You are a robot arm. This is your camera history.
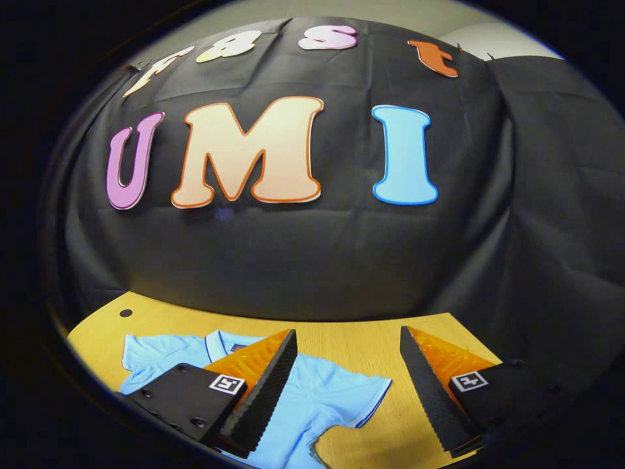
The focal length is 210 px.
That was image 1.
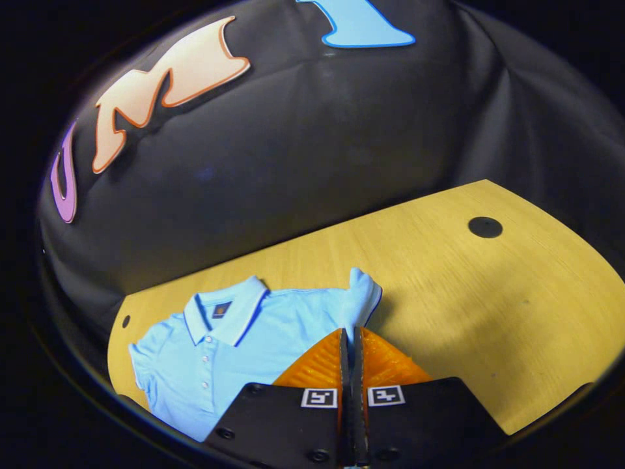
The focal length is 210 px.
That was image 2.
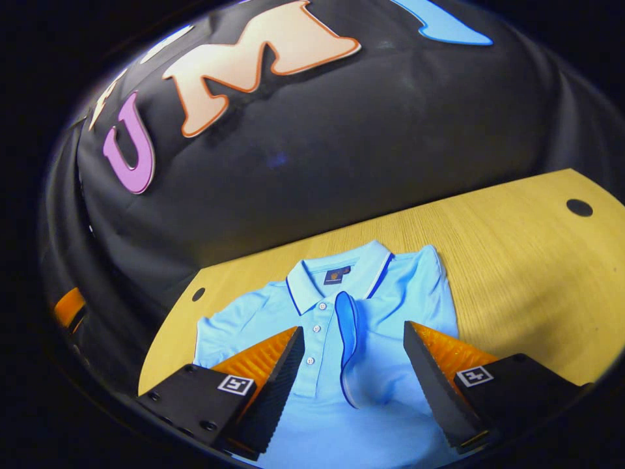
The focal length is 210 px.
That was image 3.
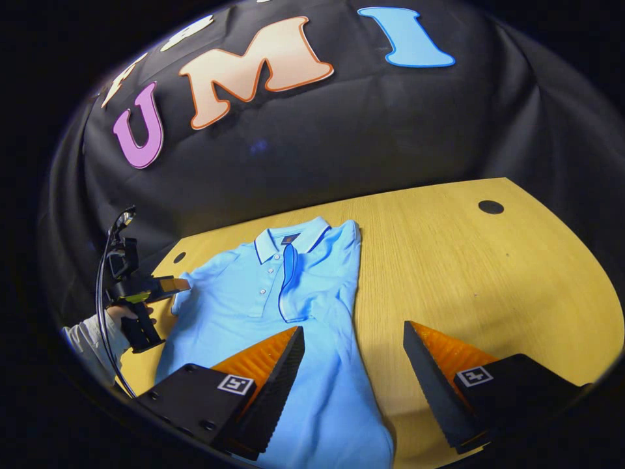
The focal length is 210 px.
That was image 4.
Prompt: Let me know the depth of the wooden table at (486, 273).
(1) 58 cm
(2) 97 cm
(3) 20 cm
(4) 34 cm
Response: (3) 20 cm

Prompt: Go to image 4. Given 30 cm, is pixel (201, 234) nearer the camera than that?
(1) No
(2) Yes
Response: (1) No

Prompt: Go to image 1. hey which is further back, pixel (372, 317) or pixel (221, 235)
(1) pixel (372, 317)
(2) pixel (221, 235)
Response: (1) pixel (372, 317)

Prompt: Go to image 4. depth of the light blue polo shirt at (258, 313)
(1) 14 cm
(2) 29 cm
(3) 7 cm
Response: (2) 29 cm

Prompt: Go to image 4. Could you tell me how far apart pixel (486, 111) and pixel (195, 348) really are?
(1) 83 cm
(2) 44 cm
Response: (1) 83 cm

